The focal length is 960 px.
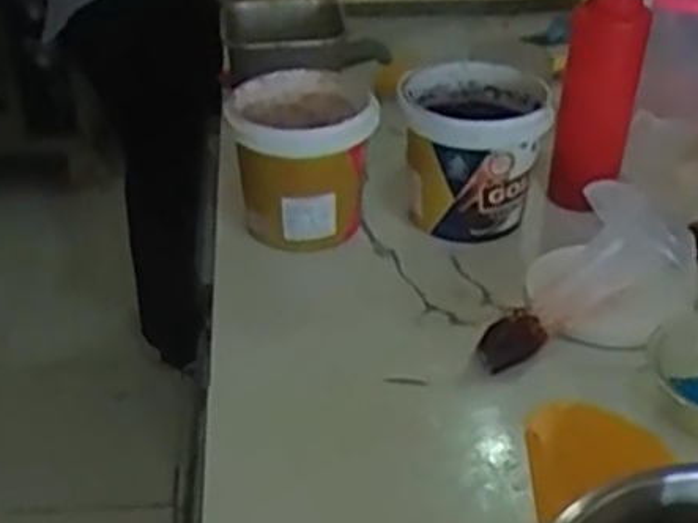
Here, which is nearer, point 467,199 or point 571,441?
point 571,441

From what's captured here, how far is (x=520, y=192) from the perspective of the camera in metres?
0.855

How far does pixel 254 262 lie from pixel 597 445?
1.188ft

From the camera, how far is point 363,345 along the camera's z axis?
0.774 metres

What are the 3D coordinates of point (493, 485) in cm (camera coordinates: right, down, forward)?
(10.3, 16.0, 68.7)

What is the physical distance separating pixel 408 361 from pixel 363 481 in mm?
98

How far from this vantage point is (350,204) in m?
0.840

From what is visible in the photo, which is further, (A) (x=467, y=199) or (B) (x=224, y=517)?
(A) (x=467, y=199)

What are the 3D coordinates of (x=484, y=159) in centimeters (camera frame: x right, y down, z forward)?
(11.2, -8.4, 81.1)

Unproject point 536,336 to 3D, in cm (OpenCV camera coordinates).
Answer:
(14.3, 5.8, 74.8)

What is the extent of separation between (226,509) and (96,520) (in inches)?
38.43

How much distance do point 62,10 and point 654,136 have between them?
83.3 cm

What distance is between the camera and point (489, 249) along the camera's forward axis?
86.9 centimetres

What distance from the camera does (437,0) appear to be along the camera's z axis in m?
1.280

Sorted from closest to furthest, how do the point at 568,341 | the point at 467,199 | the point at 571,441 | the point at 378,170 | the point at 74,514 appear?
the point at 571,441
the point at 568,341
the point at 467,199
the point at 378,170
the point at 74,514

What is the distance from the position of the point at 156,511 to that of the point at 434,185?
1004mm

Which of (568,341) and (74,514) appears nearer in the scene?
(568,341)

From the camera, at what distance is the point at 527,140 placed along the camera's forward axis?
2.694 ft

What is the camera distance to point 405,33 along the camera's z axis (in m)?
1.257

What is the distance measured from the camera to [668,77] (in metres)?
1.001

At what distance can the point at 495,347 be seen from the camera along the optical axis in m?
0.731

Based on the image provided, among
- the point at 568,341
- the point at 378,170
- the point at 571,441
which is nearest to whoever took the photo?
the point at 571,441

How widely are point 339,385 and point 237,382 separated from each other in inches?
4.55
